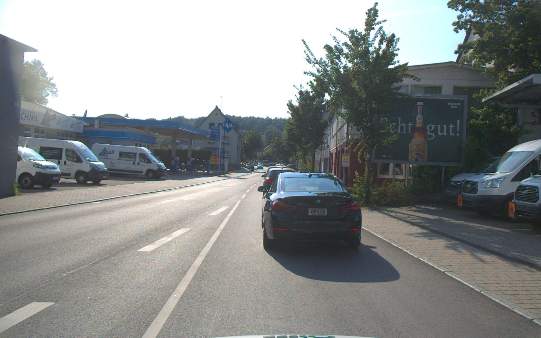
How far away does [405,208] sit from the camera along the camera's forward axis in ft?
54.8

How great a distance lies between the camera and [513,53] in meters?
17.8

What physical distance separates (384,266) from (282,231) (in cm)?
169

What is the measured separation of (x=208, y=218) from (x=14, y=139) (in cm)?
945

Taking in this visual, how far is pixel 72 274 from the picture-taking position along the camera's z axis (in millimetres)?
6241

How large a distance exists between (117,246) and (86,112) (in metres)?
49.5

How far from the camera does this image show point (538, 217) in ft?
34.8

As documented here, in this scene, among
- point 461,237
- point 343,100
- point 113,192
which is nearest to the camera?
point 461,237

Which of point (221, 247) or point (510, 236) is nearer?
point (221, 247)

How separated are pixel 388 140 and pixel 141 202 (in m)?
10.4

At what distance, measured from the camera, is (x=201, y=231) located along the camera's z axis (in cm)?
1051

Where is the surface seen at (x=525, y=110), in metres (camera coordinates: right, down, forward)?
(10.48, -2.22, 18.99)

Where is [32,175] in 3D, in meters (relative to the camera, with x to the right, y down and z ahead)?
(-11.18, 0.42, 20.99)

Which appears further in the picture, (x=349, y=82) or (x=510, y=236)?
(x=349, y=82)

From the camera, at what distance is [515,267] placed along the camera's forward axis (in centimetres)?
699

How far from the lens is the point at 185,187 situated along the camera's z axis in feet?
95.3

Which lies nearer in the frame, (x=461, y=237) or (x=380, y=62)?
(x=461, y=237)

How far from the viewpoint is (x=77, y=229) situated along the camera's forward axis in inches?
410

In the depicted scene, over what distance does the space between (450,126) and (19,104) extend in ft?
56.3

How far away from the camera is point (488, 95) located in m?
20.4

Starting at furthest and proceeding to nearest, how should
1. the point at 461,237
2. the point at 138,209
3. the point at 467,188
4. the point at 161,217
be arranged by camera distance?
1. the point at 138,209
2. the point at 467,188
3. the point at 161,217
4. the point at 461,237

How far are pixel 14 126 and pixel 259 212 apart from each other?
33.4 ft

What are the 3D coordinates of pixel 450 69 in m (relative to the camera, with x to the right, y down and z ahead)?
(9.60, -5.05, 24.91)
